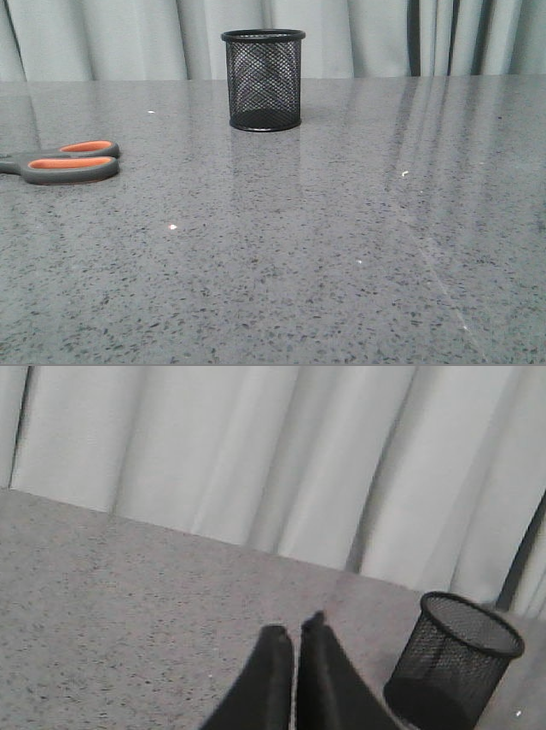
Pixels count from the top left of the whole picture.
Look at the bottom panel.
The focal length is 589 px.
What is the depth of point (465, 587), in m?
0.843
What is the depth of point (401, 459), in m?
0.724
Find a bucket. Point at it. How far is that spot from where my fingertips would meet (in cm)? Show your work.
Where the fingertips would meet: pixel (297, 667), depth ≈ 11.6 cm
Bucket: pixel (453, 665), depth ≈ 46.8 cm
Ahead = object depth - fingertip depth = 46.8 - 11.6 = 35.2 cm
Right of the fingertips ≈ 12.3 cm
Down from the fingertips ≈ 9.8 cm
Distance = sqrt(ahead^2 + right^2 + down^2) = sqrt(35.2^2 + 12.3^2 + 9.8^2) = 38.6 cm
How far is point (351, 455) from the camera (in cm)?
68.6
